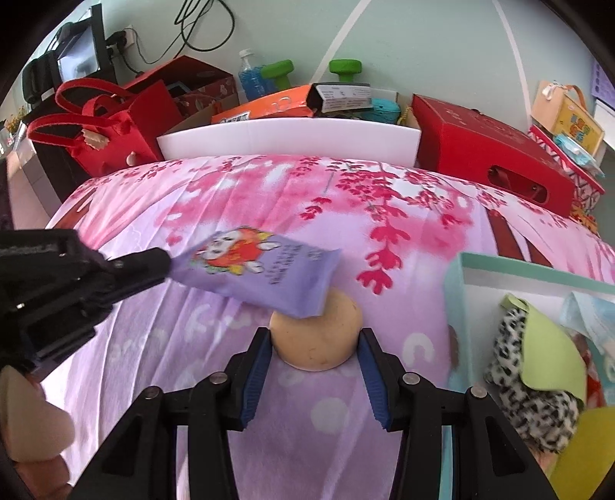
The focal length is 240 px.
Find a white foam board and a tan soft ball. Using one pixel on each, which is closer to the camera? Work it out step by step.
White foam board: pixel (288, 135), depth ≈ 26.7 cm
Tan soft ball: pixel (315, 339), depth ≈ 11.3 cm
Depths: 11.3 < 26.7
Closer: tan soft ball
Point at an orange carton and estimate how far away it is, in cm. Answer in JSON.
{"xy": [269, 108], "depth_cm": 26.3}
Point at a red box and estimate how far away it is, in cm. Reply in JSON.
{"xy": [492, 154], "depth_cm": 24.9}
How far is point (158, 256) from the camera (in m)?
0.12
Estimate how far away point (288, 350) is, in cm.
11.5
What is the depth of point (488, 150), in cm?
24.9
